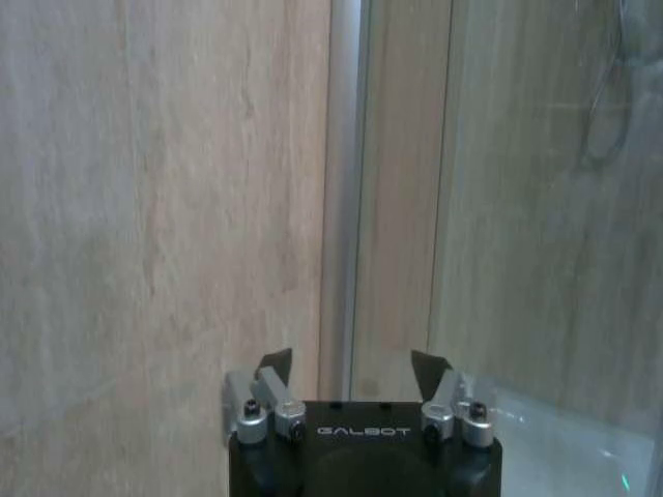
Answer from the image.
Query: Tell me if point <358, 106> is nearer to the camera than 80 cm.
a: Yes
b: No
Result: a
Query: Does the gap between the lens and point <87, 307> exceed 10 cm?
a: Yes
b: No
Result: a
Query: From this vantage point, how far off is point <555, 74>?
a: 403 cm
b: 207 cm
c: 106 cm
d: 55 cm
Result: d
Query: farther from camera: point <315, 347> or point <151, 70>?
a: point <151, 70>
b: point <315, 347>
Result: b
